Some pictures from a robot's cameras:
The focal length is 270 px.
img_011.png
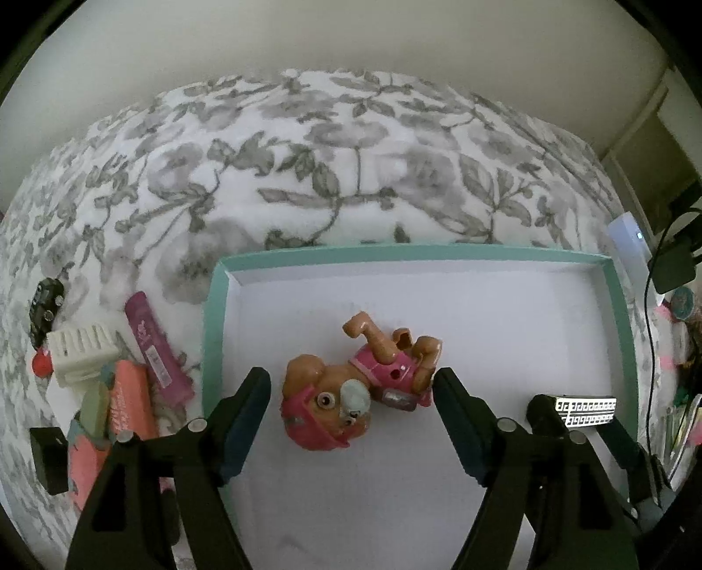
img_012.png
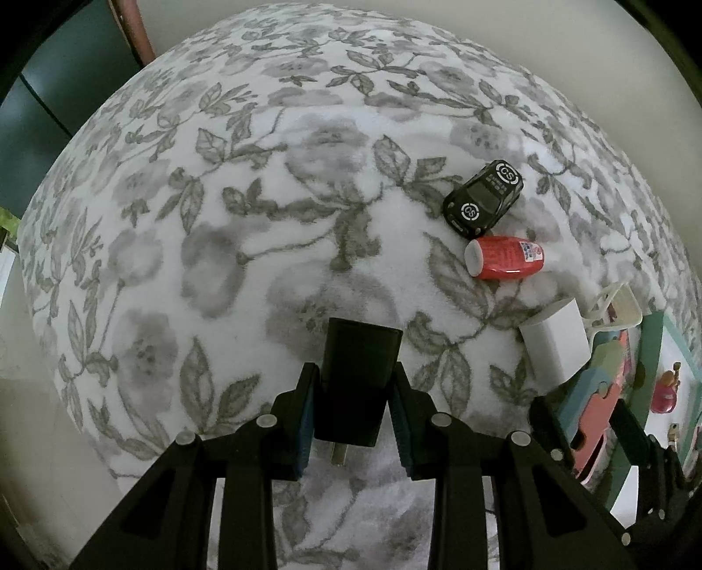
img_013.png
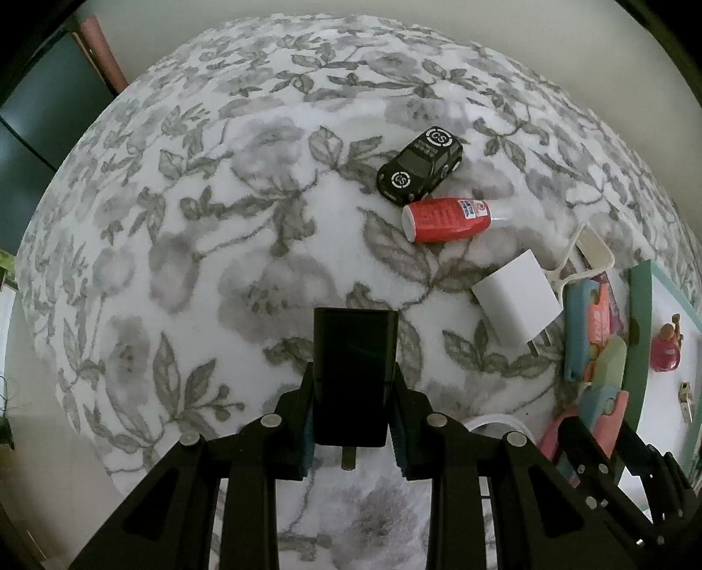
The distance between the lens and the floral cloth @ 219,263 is 6.2 inches.
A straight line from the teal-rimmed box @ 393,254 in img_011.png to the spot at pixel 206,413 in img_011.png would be 4.8 inches long.
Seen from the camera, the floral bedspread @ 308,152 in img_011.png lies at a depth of 7.3 inches.
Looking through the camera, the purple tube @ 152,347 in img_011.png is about 5.0 inches away.
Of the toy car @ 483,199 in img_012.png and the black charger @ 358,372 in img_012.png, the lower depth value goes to the black charger.
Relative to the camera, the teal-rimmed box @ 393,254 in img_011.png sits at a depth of 5.4 inches.
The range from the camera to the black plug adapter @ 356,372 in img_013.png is 3.6 inches.
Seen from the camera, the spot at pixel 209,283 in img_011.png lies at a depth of 6.0 inches.
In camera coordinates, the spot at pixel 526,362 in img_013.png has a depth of 5.4 inches.
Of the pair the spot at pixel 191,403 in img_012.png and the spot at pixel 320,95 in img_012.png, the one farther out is the spot at pixel 320,95 in img_012.png.
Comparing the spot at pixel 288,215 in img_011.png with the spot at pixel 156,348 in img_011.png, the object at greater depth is the spot at pixel 288,215 in img_011.png.
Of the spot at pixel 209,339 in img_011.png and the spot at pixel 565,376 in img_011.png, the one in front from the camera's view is the spot at pixel 209,339 in img_011.png.
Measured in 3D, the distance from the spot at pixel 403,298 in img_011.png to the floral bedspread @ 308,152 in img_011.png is 5.3 inches.
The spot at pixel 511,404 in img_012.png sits 5.3 inches from the camera.
